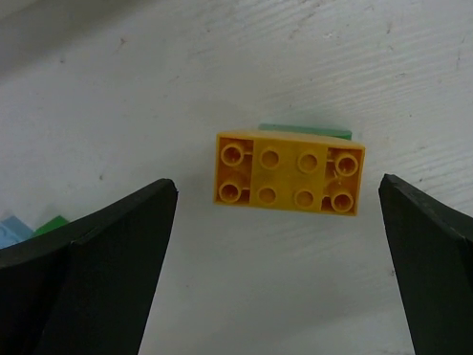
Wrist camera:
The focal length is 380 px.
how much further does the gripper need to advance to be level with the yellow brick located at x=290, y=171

1.0 cm

